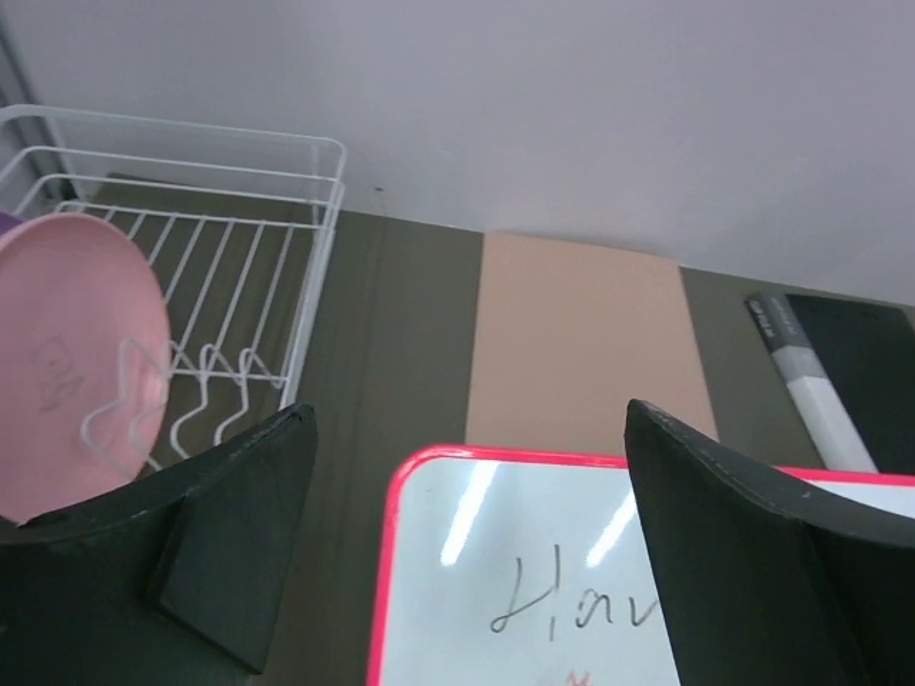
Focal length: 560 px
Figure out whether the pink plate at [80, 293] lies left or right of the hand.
left
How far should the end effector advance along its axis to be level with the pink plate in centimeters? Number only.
18.3
